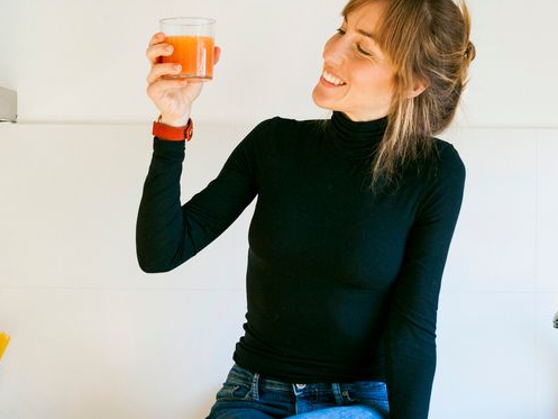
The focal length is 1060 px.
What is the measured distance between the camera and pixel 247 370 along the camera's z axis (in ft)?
6.74

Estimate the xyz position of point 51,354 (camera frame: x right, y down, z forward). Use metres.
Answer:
(-0.52, 0.33, 2.41)

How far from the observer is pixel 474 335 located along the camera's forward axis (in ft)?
8.09

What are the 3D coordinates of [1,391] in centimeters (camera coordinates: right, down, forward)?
(-64, 42, 242)

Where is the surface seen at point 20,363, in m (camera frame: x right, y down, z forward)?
(-0.59, 0.35, 2.41)

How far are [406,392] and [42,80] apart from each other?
43.8 inches

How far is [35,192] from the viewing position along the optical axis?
7.90ft

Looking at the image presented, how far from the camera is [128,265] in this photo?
7.95 feet

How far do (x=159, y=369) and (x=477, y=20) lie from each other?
1084 millimetres

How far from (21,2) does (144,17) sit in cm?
29

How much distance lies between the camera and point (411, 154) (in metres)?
2.03

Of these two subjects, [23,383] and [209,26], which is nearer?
[209,26]

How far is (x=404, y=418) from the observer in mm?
1919

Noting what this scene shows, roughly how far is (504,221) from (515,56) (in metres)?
0.38

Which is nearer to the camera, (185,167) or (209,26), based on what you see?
(209,26)

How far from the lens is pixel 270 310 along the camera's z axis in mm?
2025

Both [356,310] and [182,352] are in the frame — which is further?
[182,352]

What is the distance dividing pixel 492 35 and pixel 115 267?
102 centimetres

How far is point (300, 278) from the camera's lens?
2.00m

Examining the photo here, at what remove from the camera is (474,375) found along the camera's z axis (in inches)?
97.1

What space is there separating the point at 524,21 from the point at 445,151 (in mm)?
581
